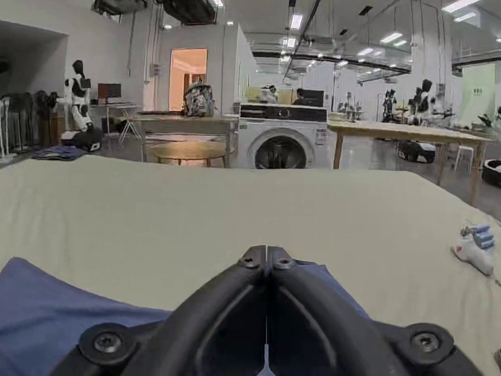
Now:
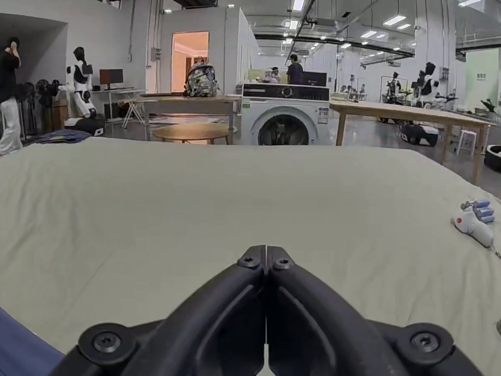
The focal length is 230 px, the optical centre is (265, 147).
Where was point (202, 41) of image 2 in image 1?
[200, 58]
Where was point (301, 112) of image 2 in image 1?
[299, 133]
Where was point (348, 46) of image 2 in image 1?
[345, 64]
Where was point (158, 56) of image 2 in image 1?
[156, 72]
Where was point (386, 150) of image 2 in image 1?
[386, 174]
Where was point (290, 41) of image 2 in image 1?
[288, 59]
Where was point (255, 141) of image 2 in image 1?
[251, 161]
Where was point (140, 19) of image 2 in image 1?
[139, 34]
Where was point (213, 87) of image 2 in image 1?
[210, 107]
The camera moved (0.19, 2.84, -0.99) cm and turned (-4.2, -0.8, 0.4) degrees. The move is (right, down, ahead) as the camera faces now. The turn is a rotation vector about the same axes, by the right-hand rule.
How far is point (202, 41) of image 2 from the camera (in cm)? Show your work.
In image 1: (200, 58)
Lens distortion: too large to triangulate
Depth by eye ≈ 629.2 cm
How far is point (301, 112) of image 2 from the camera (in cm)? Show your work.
In image 1: (299, 133)
Lens distortion: small
Without the rotation = (299, 133) rotated by (4.2, 0.8, -0.4) degrees = (302, 116)
Disparity in y = 116 − 112 = 4 px, too small to triangulate
Depth by eye ≈ 150.0 cm
